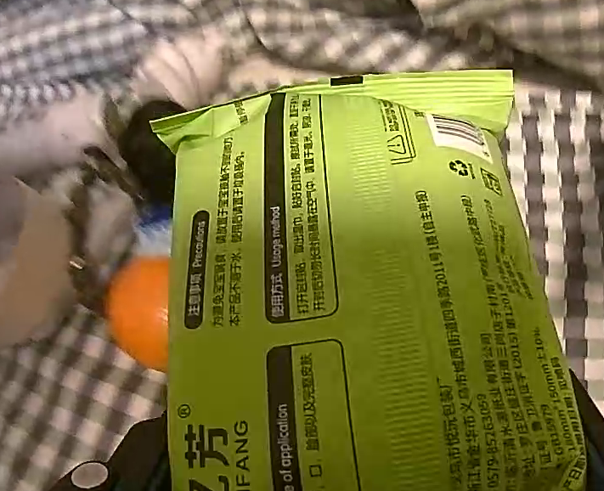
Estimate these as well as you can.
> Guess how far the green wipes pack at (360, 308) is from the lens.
3.7 inches.
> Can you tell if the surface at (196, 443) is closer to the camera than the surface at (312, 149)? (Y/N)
Y.
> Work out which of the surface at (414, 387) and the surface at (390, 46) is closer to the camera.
The surface at (414, 387).
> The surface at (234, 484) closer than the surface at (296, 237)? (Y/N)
Y.
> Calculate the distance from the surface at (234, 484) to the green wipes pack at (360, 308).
1.5 inches.
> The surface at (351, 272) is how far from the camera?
3.8 inches.
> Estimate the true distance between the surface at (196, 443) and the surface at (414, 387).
1.5 inches.
